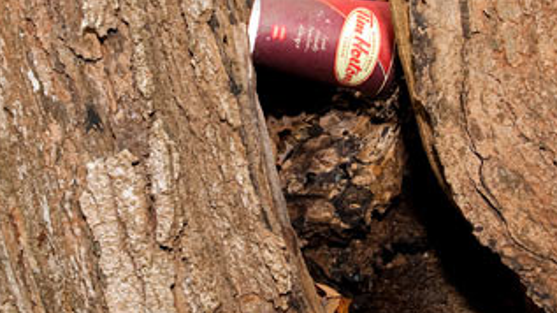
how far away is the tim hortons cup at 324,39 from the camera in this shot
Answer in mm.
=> Depth: 622 millimetres.
